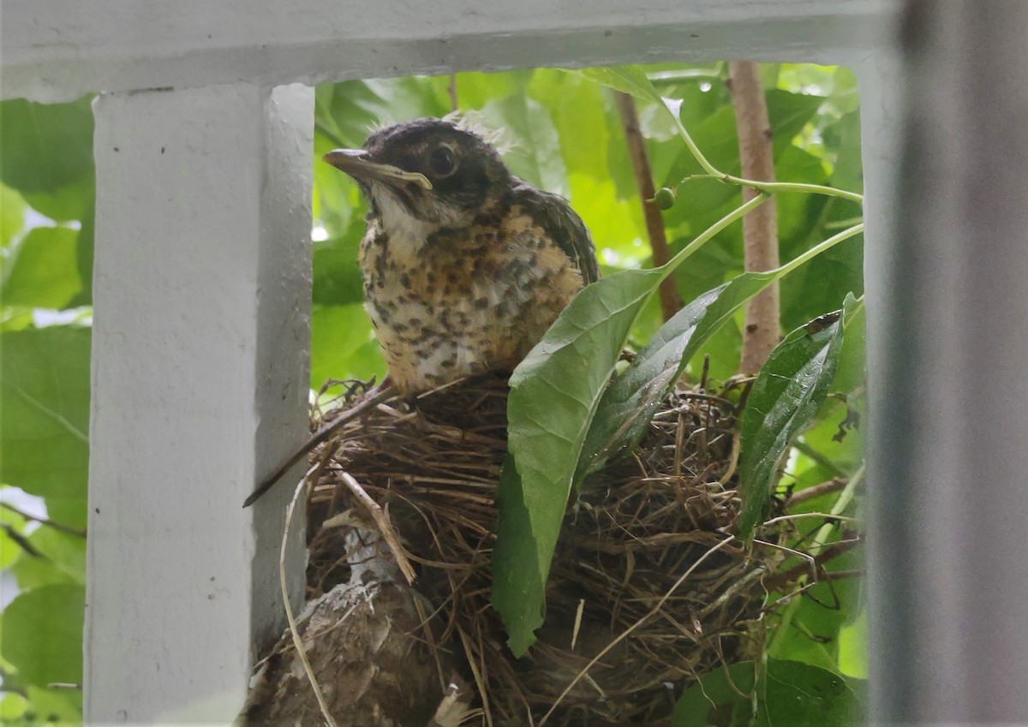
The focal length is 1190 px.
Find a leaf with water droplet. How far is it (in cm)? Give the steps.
Location: (785, 405)
Edge pixels: (738, 534), (851, 294)
Span in pixels = √((851 - 738)² + (534 - 294)²) = 265 px
Actual span ≈ 6.9 cm
Distance = focal length · actual span / span in pixels = 1190 · 6.9 / 265 = 31.0 cm
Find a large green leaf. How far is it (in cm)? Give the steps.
Location: (564, 426)
Edge pixels: (508, 640), (757, 197)
Span in pixels = √((757 - 508)² + (640 - 197)²) = 508 px
Actual span ≈ 13.0 cm
Distance = focal length · actual span / span in pixels = 1190 · 13.0 / 508 = 30.5 cm
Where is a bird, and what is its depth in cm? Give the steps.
Location: (458, 253)
Edge pixels: (403, 122), (510, 371)
Span in pixels = √((510 - 403)² + (371 - 122)²) = 271 px
Actual span ≈ 8.8 cm
Distance = focal length · actual span / span in pixels = 1190 · 8.8 / 271 = 38.6 cm
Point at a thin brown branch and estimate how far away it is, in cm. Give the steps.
Location: (759, 217)
Edge pixels: (746, 61), (759, 369)
Span in pixels = √((759 - 746)² + (369 - 61)²) = 308 px
Actual span ≈ 11.2 cm
Distance = focal length · actual span / span in pixels = 1190 · 11.2 / 308 = 43.3 cm
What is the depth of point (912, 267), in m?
0.275
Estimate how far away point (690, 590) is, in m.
0.353
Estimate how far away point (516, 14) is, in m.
0.293
